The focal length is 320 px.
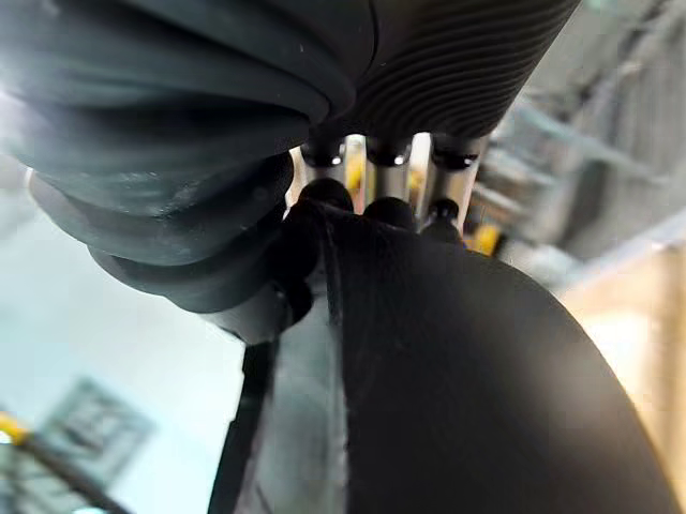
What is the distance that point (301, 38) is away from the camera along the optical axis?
0.044m

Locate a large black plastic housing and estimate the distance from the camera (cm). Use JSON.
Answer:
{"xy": [482, 407], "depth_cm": 4.7}

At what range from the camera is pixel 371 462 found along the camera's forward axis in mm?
40

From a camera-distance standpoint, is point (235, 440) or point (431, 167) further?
point (431, 167)

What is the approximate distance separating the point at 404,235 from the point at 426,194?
0.060 metres

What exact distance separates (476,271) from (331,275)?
32mm

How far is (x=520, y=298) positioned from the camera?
67mm

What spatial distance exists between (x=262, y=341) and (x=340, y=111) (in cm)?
5.4

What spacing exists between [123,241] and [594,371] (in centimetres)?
8.7

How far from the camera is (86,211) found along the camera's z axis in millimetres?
51

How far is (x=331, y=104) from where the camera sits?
0.199 ft

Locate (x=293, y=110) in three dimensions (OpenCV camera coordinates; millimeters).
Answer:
(-7, -28, 57)

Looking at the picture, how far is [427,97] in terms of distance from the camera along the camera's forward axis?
0.246 feet

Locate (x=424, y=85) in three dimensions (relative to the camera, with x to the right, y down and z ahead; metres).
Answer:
(0.020, -0.040, 0.071)

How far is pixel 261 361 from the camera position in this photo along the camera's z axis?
0.076 metres

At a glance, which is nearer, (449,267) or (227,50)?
(227,50)

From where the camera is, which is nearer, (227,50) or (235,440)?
(227,50)

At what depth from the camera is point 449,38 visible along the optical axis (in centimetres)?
6.0
